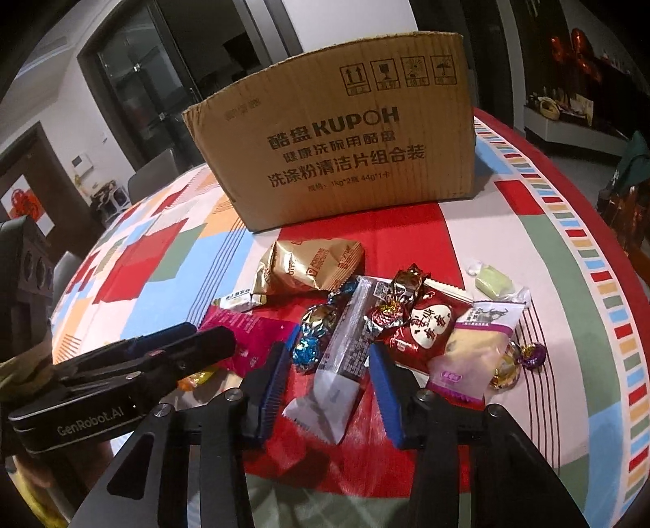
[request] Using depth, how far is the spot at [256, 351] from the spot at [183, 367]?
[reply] ~0.050 m
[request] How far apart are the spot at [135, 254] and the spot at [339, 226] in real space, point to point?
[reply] ~0.416 m
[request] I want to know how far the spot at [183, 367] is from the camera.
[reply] ~0.102 m
